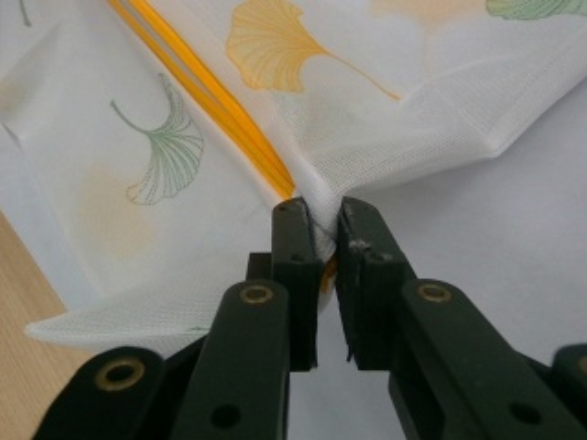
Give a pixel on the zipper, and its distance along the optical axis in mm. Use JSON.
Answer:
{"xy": [213, 101], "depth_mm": 163}

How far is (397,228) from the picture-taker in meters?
0.142

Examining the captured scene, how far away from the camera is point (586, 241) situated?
0.412ft

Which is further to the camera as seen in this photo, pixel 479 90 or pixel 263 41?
pixel 263 41

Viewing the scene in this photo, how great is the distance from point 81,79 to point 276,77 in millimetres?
117

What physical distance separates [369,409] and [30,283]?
17.6 cm

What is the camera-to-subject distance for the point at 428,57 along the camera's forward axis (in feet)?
0.510

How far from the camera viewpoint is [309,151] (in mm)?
120

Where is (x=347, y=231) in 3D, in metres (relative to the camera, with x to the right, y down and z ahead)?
(0.012, 0.003, 0.090)

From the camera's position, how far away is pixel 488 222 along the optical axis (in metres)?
0.135

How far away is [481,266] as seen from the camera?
0.432 ft

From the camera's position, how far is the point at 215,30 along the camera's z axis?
0.166 meters

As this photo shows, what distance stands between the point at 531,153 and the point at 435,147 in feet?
0.137

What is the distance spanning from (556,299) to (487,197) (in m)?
0.039

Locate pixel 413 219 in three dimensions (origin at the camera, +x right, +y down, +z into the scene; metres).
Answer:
(0.043, 0.000, 0.142)

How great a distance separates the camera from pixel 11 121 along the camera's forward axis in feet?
0.697

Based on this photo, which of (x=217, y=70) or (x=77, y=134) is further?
(x=77, y=134)
